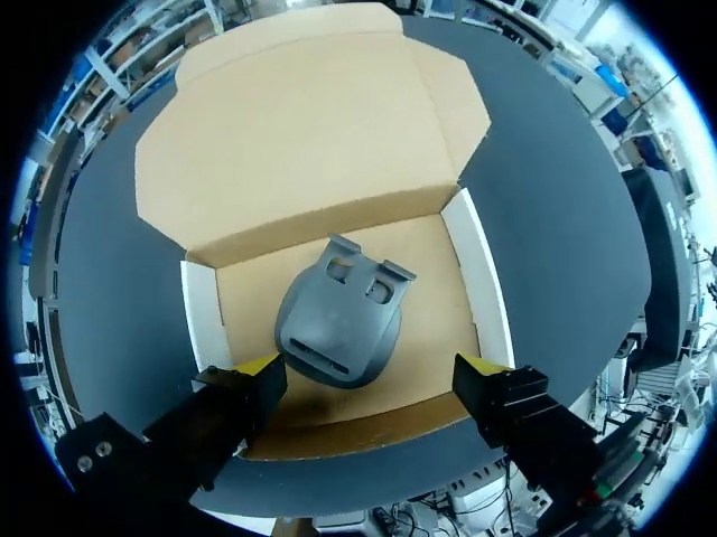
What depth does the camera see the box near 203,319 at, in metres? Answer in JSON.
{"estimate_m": 0.133}

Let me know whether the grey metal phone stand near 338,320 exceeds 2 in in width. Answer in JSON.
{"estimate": true}

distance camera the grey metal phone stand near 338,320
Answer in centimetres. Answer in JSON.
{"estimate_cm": 14.8}

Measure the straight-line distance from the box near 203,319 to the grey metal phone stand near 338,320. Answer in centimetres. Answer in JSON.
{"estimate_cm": 9.7}

